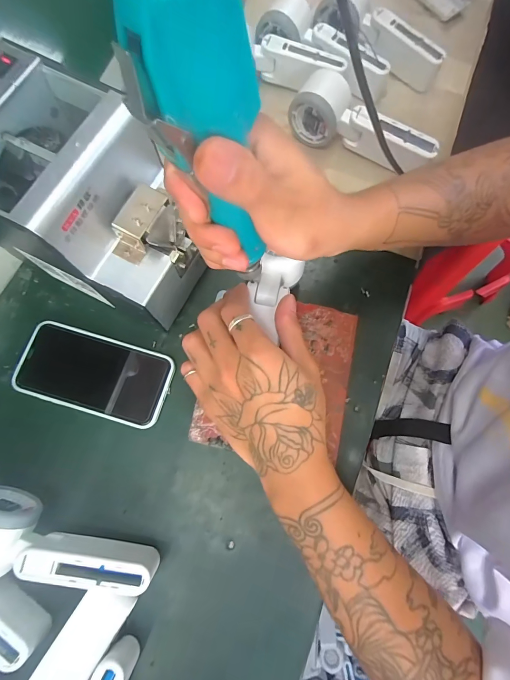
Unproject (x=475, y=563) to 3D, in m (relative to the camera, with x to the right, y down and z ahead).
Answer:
(0.238, 0.241, 0.345)

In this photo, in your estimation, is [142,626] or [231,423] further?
[142,626]

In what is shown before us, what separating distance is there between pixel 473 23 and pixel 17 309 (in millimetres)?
687

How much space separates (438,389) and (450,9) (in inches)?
20.43

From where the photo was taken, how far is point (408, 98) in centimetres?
42.8

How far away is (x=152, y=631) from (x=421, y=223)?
1.327 ft

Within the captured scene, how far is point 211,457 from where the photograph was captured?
0.325 metres

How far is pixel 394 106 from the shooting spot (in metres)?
0.424

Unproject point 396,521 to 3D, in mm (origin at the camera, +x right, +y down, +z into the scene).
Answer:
(186, 238, 426)

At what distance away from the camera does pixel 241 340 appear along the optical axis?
245 millimetres

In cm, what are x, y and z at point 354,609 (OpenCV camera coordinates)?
(6.9, 18.5, 22.4)

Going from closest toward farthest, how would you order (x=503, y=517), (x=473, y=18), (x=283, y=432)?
(x=283, y=432) < (x=503, y=517) < (x=473, y=18)

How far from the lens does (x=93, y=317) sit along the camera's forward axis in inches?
14.35

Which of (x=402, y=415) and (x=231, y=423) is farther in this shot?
(x=402, y=415)

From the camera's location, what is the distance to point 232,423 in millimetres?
254

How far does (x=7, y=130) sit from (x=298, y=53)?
0.321m

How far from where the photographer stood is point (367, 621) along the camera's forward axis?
0.721 ft

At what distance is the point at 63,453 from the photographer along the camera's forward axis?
325 mm

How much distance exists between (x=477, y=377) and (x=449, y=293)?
0.646 m

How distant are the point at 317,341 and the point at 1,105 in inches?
11.85

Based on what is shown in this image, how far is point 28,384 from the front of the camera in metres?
0.336

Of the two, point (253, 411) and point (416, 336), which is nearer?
point (253, 411)

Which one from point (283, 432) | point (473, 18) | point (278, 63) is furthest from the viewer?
point (473, 18)
